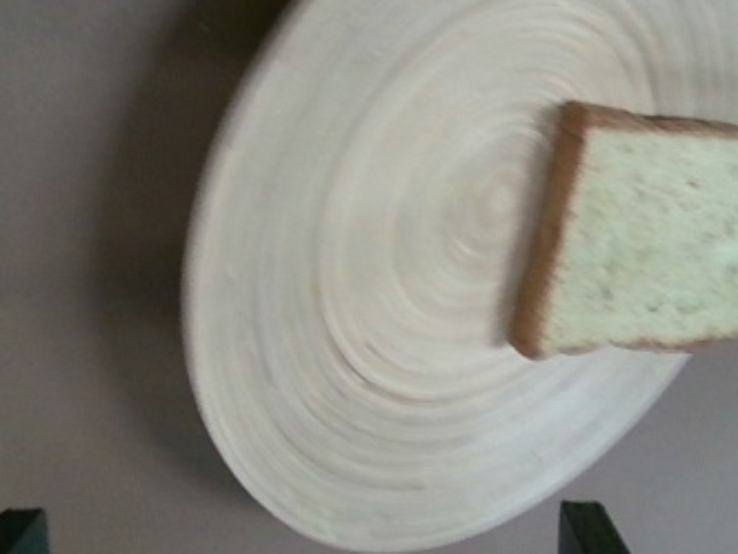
### right of the claw: the plate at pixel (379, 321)?
yes

### What's the along-axis gap between the gripper tips and the plate? Round it.
7 inches

